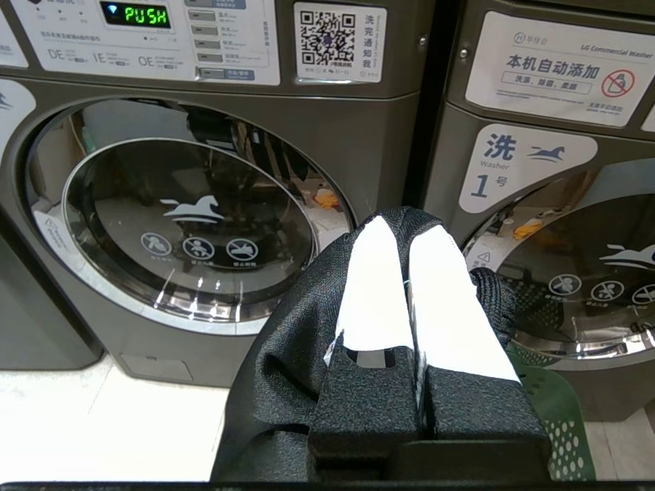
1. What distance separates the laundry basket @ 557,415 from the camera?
35.6in.
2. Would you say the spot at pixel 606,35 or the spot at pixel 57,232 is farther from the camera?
The spot at pixel 57,232.
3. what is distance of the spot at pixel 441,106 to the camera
22.3in.
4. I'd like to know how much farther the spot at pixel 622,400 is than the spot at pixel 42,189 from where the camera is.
11.6in.
